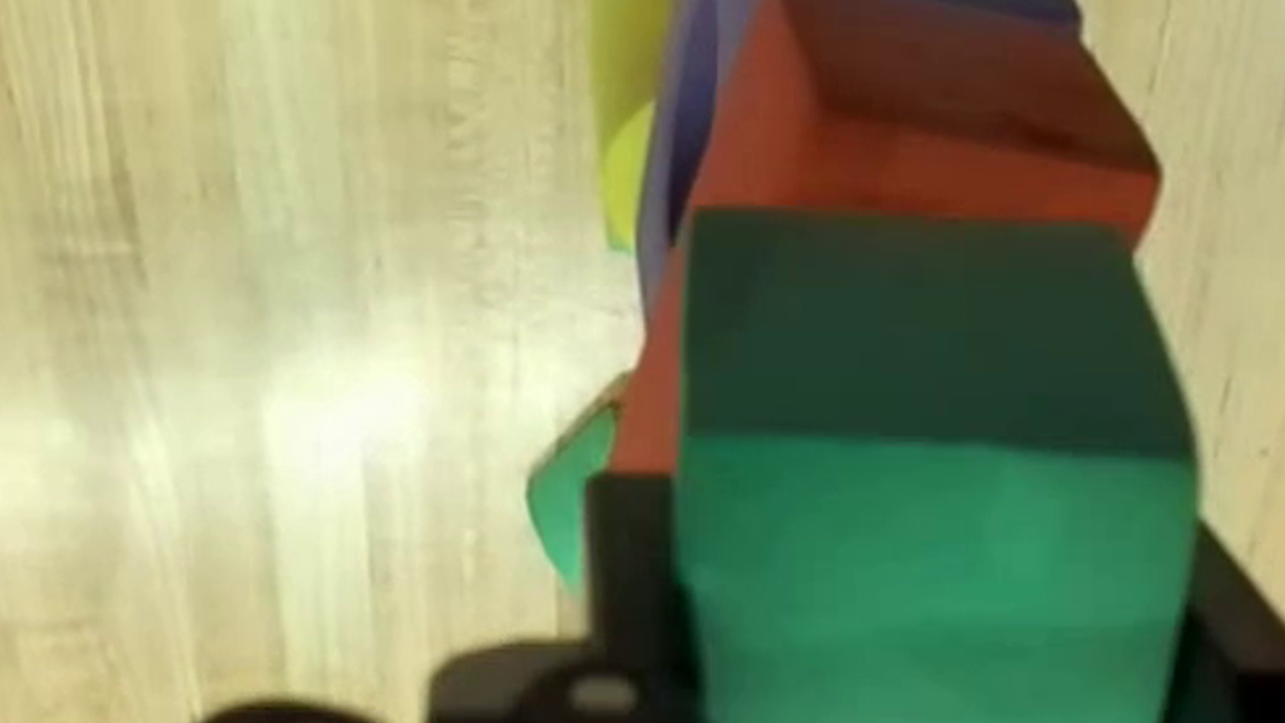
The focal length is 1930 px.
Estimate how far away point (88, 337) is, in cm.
50.5
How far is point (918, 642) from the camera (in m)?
0.146
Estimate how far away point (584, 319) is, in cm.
50.4
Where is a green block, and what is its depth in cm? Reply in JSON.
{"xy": [934, 477], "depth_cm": 14.0}
